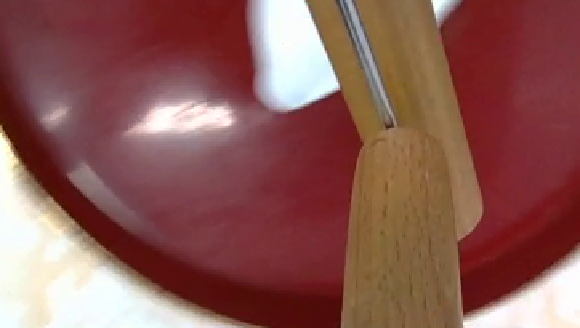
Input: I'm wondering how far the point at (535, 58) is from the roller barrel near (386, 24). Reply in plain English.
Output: The distance is about 16.3 cm.
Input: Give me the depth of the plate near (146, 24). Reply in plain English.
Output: It's 27.4 cm away.
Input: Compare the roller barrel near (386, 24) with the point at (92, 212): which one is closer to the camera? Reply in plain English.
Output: That would be the roller barrel near (386, 24).
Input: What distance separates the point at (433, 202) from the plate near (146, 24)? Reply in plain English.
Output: Estimated: 15.9 cm.
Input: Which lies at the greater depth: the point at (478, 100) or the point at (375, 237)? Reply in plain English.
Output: The point at (478, 100) sits farther back.
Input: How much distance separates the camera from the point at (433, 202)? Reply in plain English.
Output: I'd estimate 15.1 cm.
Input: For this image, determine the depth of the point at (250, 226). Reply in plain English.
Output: The depth is 30.6 cm.
